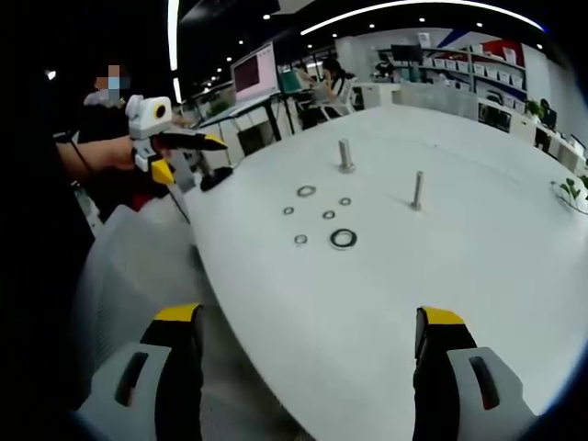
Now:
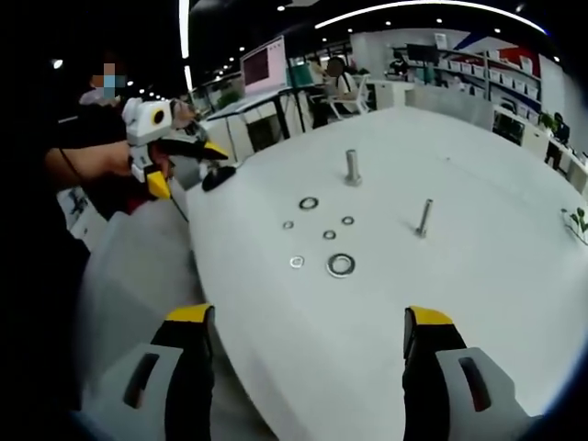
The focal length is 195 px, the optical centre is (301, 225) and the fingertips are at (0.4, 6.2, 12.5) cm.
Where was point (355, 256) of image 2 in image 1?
[355, 231]
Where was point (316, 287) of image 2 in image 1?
[319, 262]
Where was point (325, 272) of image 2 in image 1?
[328, 246]
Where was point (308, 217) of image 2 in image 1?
[306, 202]
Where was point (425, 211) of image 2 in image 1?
[418, 184]
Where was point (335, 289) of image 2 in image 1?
[339, 263]
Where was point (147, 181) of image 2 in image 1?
[151, 169]
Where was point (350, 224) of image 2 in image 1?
[348, 204]
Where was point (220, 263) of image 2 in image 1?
[223, 251]
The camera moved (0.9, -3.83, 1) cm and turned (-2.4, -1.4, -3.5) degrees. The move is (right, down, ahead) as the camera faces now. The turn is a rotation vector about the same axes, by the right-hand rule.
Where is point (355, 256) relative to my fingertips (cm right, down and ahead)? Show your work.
Match in image 1: (355, 231)
Lens distortion: small
With the camera's turn undone = (355, 231) rotated by (2.4, 1.4, 3.5) degrees = (360, 226)
Parallax in y = 226 − 256 = -30 px
Pixels from centre = 226 − 225 = 1 px
Depth = (focal length × move down − pixels from centre × move ahead) ÷ parallax = (195 × (-3.83) − 1 × 1) ÷ (-30) = (-746.85 − 1) ÷ (-30) = -747.85 ÷ (-30) = 24.9 cm
Right of the camera ≈ 7.1 cm
Down from the camera ≈ 4.2 cm
Offset = (right, down, depth) − fingertips = (7.1, 4.2, 24.9) − (0.4, 6.2, 12.5) = (6.7, -2.0, 12.4) cm
Between the fingers? no
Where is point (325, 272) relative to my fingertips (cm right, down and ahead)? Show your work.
Match in image 1: (328, 246)
Lens distortion: small
With the camera's turn undone = (328, 246) rotated by (2.4, 1.4, 3.5) degrees = (332, 240)
Parallax in y = 240 − 272 = -32 px
Pixels from centre = 240 − 225 = 15 px
Depth = (focal length × move down − pixels from centre × move ahead) ÷ parallax = (195 × (-3.83) − 15 × 1) ÷ (-32) = (-746.85 − 15) ÷ (-32) = -761.85 ÷ (-32) = 23.8 cm
Right of the camera ≈ 3.1 cm
Down from the camera ≈ 6.0 cm
Offset = (right, down, depth) − fingertips = (3.1, 6.0, 23.8) − (0.4, 6.2, 12.5) = (2.7, -0.2, 11.3) cm
Between the fingers? no
